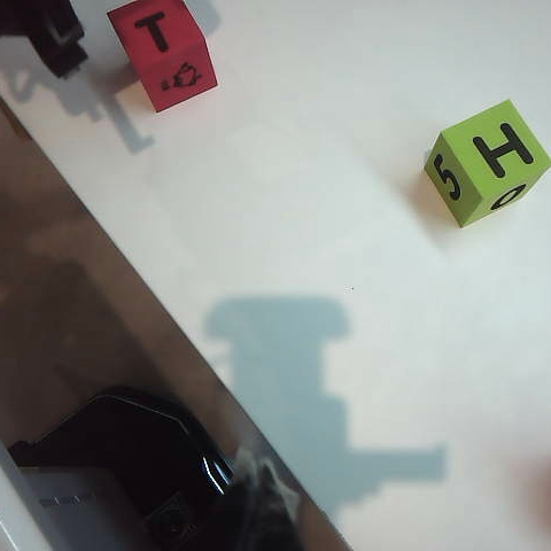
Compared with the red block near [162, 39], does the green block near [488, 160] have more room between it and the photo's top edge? yes
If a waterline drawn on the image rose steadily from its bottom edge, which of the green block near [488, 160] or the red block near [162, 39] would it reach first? the green block
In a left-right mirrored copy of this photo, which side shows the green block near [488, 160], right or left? left
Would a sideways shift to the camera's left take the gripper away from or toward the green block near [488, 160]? away from
